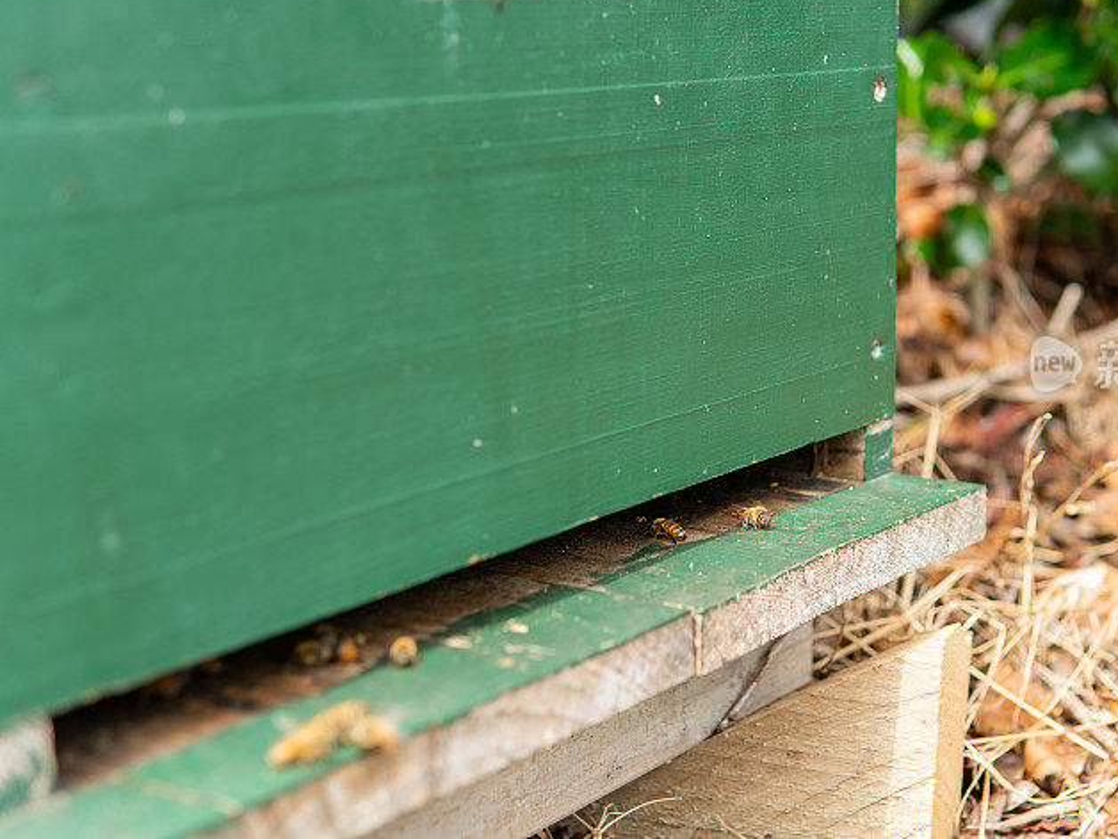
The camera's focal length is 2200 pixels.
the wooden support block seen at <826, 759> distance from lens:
89.2 centimeters
